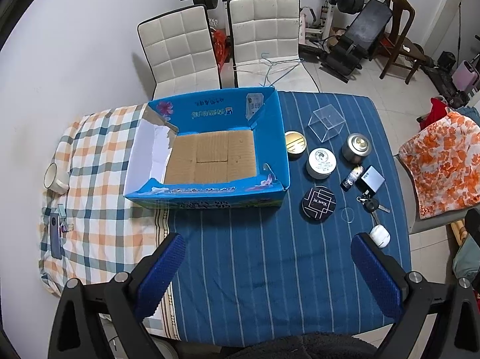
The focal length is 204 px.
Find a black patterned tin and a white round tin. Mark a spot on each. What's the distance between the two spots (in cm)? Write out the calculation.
Black patterned tin: at (318, 205), depth ≈ 45.8 cm
White round tin: at (321, 160), depth ≈ 48.9 cm
Gap across the image ≈ 10.5 cm
Depth gap = 48.9 - 45.8 = 3.1 cm
Distance = √(gap across the image² + depth gap²) = √(10.5² + 3.1²) = 10.9 cm
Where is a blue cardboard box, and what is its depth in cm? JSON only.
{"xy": [211, 151], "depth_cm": 53.4}
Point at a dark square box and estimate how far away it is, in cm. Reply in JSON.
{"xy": [370, 179], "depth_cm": 48.3}
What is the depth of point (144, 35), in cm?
78.8
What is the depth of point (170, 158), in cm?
52.4
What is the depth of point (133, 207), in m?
0.46
